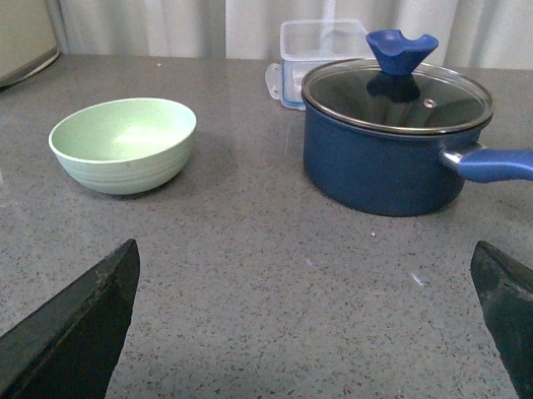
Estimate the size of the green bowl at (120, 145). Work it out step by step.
True span: about 12.6 cm
Edge pixels: (50, 146), (192, 146)
Apparent span = 192 - 50 = 142 px
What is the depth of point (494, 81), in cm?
66.6
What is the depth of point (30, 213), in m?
0.36
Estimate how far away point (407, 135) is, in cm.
29.4
